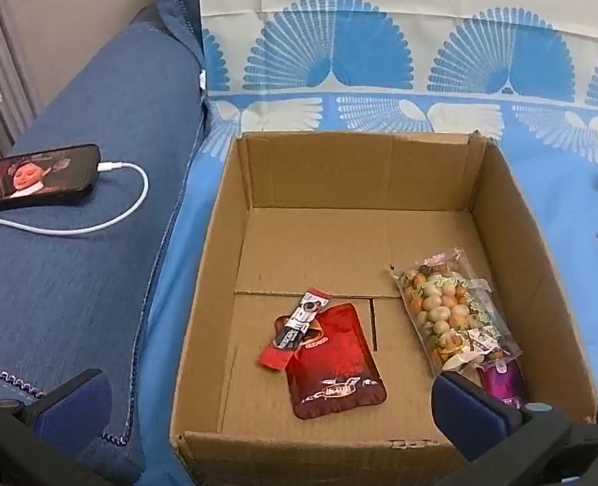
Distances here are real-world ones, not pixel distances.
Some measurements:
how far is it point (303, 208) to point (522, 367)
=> Estimated: 11.8 inches.
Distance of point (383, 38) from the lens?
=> It's 28.6 inches away.
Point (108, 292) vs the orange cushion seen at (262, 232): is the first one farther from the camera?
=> This image doesn't seem to have an orange cushion in it.
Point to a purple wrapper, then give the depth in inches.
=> (504, 381), 15.2 inches
